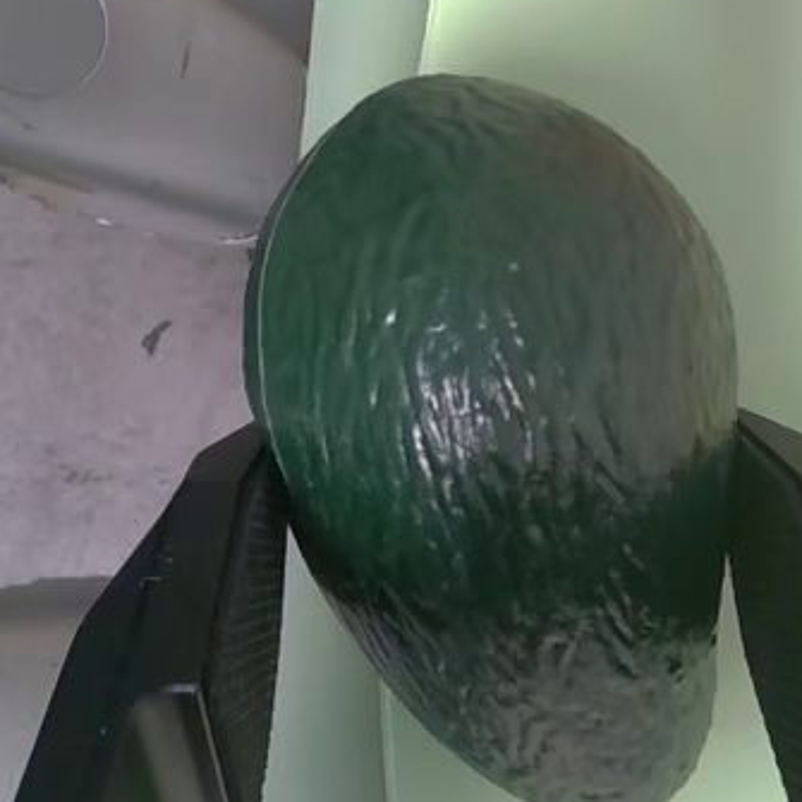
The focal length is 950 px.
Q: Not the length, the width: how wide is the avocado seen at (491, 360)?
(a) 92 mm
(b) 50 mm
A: (b) 50 mm
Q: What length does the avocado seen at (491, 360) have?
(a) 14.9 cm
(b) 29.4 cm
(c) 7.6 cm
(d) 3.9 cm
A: (c) 7.6 cm
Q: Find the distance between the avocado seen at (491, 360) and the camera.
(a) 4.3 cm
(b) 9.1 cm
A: (b) 9.1 cm
